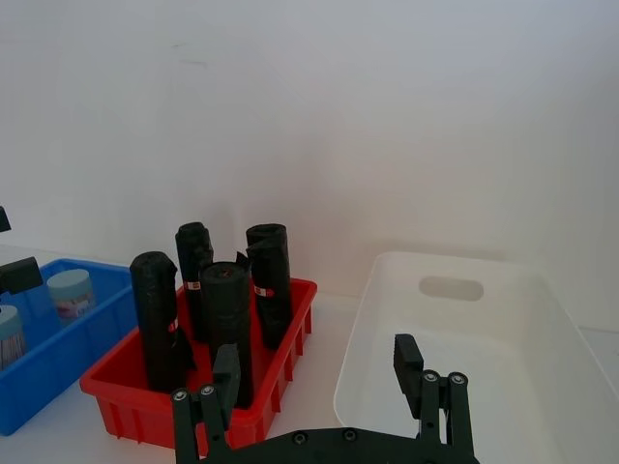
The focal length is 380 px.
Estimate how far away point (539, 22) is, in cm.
41.9
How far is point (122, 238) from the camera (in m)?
0.710
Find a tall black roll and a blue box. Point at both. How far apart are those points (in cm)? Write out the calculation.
Tall black roll: pixel (224, 280), depth ≈ 33.6 cm
Blue box: pixel (61, 353), depth ≈ 41.8 cm
Offset in the image plane ≈ 22.0 cm
Depth offset = 41.8 - 33.6 = 8.2 cm
Total distance = √(offset in the image plane² + depth offset²) = √(22.0² + 8.2²) = 23.5 cm
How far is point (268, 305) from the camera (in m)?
0.460
